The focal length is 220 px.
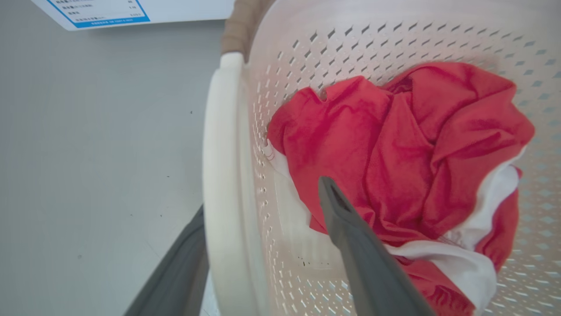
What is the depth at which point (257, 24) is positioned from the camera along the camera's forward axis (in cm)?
9.3

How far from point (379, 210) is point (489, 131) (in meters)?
0.099

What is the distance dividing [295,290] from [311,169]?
100 mm

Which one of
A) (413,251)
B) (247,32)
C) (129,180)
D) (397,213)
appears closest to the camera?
(247,32)

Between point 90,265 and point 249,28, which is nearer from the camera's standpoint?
point 249,28

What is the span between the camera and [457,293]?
0.129 m

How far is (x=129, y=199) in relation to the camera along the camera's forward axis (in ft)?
0.673

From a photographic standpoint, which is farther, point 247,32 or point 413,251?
point 413,251

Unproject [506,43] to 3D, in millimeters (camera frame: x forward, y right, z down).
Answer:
(165, 186, -87)

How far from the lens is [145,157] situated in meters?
0.210

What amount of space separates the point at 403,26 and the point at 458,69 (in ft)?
0.246

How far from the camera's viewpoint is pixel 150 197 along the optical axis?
0.680 feet

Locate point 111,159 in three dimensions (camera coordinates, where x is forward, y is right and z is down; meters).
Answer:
(0.206, -0.162, 0.009)

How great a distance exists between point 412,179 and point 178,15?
0.257 meters

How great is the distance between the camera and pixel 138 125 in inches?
8.32

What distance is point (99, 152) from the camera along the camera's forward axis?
20.6 cm

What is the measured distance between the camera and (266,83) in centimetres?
15.1

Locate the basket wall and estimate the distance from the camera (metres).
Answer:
[350, 40], 0.154 metres
